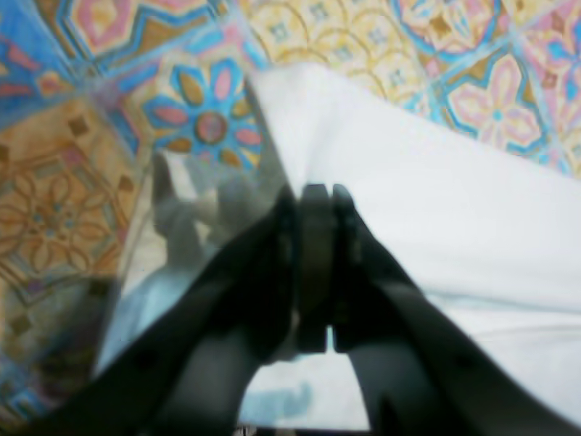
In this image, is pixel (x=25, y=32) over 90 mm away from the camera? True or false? True.
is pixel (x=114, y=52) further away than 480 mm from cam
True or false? False.
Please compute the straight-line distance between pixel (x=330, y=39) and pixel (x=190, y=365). 214 mm.
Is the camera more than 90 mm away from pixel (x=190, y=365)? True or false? False.
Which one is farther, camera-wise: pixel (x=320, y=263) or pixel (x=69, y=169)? Pixel (x=69, y=169).
